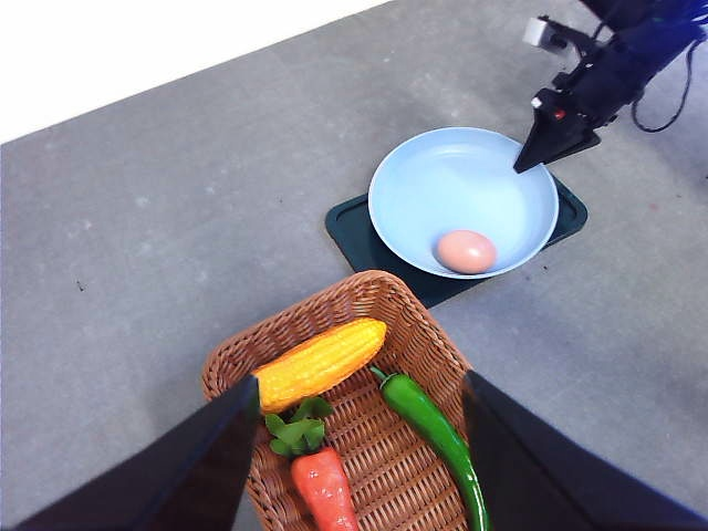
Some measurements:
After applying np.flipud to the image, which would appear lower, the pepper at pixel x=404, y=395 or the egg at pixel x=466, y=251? the egg
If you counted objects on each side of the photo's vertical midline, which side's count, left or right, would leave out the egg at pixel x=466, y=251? left
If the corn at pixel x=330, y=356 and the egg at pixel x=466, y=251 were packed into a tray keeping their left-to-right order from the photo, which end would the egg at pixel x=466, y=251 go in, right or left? right
